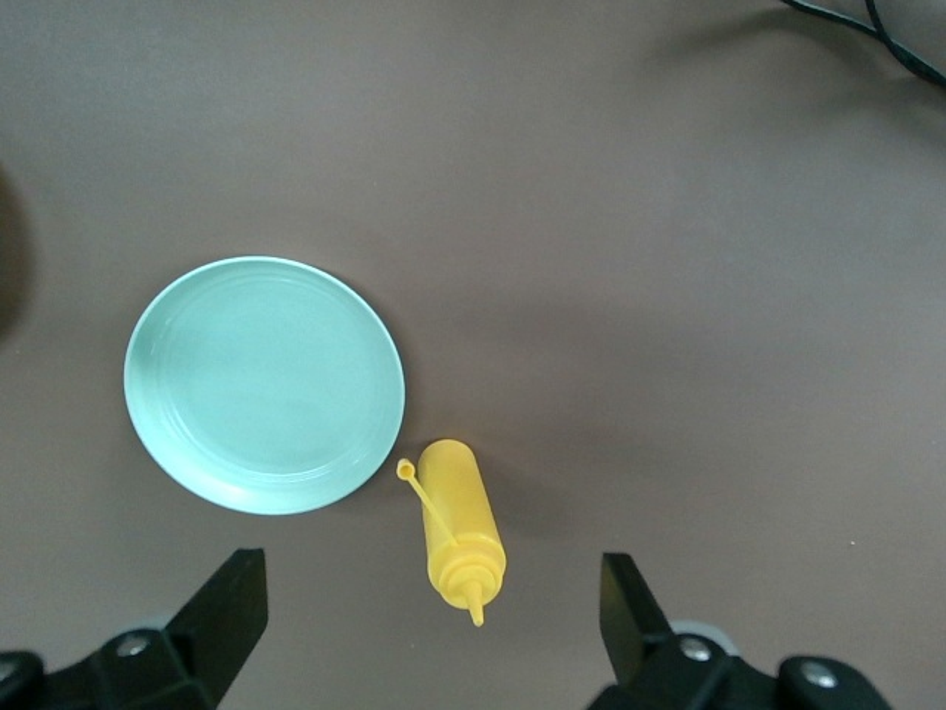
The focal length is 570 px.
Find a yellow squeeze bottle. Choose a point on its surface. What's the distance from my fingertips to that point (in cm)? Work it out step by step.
Where the fingertips would meet: at (438, 565), depth ≈ 16.4 cm
Yellow squeeze bottle: at (460, 525), depth ≈ 34.9 cm
Forward = object depth − fingertip depth = 34.9 − 16.4 = 18.5 cm
Right of the fingertips ≈ 0.1 cm
Down from the fingertips ≈ 4.3 cm
Straight-line distance = √(forward² + right² + down²) = √(18.5² + 0.1² + 4.3²) = 19.0 cm
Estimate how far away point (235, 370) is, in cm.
42.8
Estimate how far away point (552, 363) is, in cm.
45.9
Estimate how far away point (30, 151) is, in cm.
38.0
